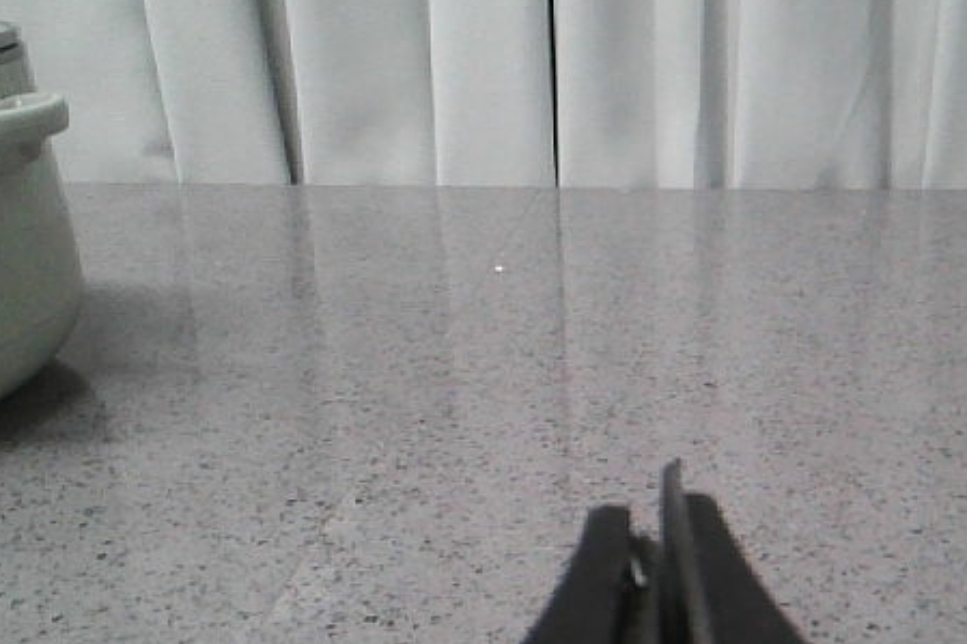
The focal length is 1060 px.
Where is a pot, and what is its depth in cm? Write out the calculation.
Position in the image: (18, 272)
Edge pixels: (17, 29), (17, 386)
Apparent size = 386 − 29 = 357 px
Physical size ≈ 13.8 cm
Distance = focal length × physical size ÷ apparent size = 1060 × 13.8 ÷ 357 = 41.0 cm
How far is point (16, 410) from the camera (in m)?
0.422
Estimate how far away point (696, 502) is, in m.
0.114
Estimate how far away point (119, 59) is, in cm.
76.6
